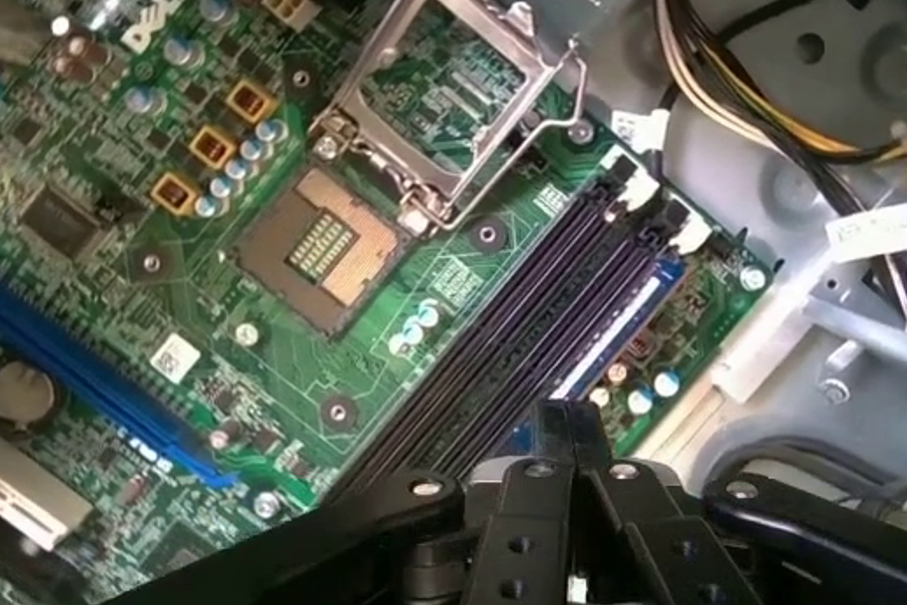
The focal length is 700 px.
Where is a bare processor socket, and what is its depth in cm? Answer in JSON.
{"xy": [327, 248], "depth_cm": 21.8}
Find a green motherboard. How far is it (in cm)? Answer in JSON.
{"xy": [183, 244], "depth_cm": 21.7}
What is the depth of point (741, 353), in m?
0.232
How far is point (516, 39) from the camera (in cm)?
18.9
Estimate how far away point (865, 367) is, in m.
0.239
